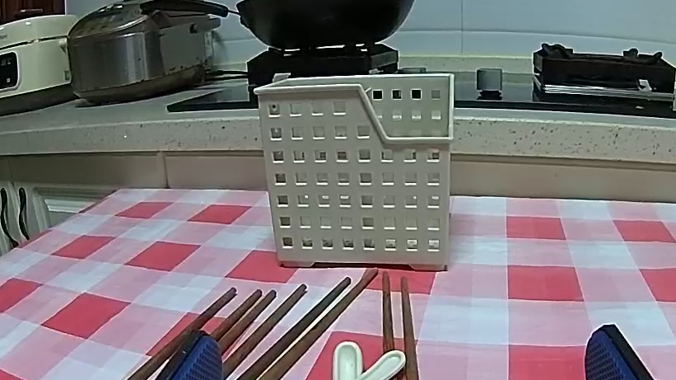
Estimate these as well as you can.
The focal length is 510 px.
Prompt: With the gripper opened to 300 mm, will the white perforated utensil basket fit between the fingers?
Response: yes

Prompt: Need to know the nearer one: the white perforated utensil basket or the white rice cooker.
Response: That would be the white perforated utensil basket.

Prompt: Looking at this photo, what's the depth of the wok?
Response: Roughly 720 mm.

